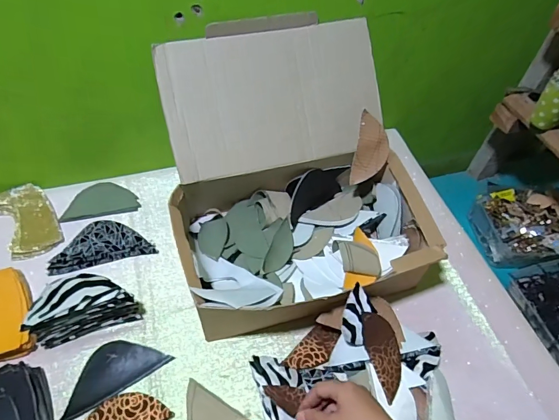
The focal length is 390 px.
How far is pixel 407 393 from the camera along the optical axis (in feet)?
1.55

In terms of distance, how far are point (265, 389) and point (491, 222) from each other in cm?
53.0

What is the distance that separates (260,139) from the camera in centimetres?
56.5

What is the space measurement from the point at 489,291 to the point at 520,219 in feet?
0.86

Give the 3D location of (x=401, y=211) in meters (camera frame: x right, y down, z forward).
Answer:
(0.181, 0.003, 0.576)

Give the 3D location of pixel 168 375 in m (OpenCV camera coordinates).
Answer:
(-0.140, 0.209, 0.490)

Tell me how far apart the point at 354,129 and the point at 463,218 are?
0.38 m

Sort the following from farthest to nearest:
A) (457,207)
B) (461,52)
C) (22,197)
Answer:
(457,207) → (461,52) → (22,197)

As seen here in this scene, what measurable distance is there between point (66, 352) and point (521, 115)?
77.9cm

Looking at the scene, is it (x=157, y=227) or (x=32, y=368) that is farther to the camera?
(x=157, y=227)

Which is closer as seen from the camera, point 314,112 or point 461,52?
point 314,112

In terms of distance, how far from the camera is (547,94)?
0.58m

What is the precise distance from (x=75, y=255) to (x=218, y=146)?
264 mm

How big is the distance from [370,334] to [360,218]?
18.0 centimetres

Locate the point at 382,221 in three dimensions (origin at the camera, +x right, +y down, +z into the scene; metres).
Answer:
(0.159, 0.017, 0.603)

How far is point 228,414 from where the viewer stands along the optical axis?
466mm

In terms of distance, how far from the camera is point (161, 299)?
552mm

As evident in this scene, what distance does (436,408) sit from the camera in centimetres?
44.3

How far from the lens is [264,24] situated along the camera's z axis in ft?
1.77

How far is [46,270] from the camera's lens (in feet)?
1.83

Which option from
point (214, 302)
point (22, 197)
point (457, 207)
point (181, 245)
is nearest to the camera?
point (214, 302)

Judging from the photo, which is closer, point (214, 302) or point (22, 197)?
point (214, 302)

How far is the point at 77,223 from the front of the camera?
61.2 centimetres
